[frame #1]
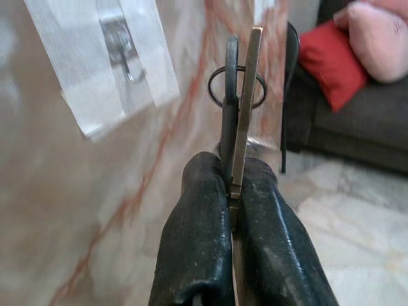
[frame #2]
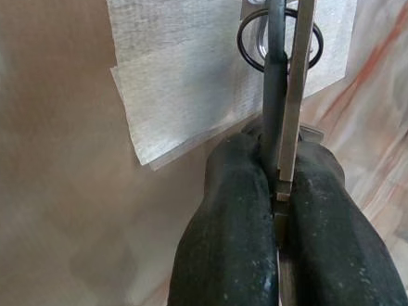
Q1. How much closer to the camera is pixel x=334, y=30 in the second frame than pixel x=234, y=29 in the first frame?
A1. 17.9 centimeters

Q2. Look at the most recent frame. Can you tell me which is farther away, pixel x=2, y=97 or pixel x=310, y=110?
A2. Pixel x=310, y=110

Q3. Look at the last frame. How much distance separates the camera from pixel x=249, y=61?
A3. 10.5 centimeters

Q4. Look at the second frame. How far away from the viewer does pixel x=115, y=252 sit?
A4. 11.3 centimeters

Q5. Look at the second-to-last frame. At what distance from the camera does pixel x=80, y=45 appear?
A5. 13.8 centimeters

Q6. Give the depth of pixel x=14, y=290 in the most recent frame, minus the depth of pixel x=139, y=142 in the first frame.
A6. -9.9 centimeters

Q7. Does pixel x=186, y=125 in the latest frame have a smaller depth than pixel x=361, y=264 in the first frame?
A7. Yes

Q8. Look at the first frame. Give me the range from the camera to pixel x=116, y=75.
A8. 16.2 centimeters

